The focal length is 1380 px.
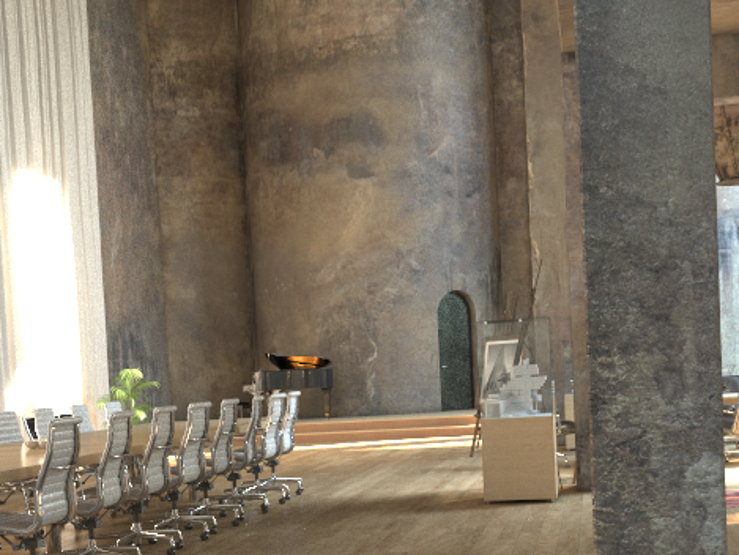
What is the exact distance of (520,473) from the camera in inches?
462

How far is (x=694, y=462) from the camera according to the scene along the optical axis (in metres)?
4.96

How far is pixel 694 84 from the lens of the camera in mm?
5039

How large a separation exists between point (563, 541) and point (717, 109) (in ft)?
43.7

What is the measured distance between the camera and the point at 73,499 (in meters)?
7.78

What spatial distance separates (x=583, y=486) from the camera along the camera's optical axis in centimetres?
1256

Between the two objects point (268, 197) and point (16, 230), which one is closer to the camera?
point (16, 230)

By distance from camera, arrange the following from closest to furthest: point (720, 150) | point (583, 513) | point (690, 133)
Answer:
1. point (690, 133)
2. point (583, 513)
3. point (720, 150)

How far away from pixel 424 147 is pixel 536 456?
617 inches

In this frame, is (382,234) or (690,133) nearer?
(690,133)

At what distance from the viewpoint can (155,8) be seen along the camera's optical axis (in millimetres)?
27857

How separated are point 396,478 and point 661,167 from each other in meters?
10.4

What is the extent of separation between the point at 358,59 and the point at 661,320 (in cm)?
2228

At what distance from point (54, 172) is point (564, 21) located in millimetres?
11923

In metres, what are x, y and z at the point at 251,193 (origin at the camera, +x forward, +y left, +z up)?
(28.46, 2.40, 1.69)

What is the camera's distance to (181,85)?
28.0 meters

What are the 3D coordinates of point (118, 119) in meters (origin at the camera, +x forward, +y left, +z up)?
(25.54, 4.57, 2.88)

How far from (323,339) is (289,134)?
13.1ft

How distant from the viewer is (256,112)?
28.1 m

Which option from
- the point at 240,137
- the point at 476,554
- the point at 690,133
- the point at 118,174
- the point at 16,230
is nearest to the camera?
the point at 690,133

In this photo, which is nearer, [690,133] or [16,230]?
[690,133]

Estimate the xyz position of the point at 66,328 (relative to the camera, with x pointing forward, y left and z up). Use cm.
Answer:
(2155, 474, -77)

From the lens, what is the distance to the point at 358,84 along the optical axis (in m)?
26.8
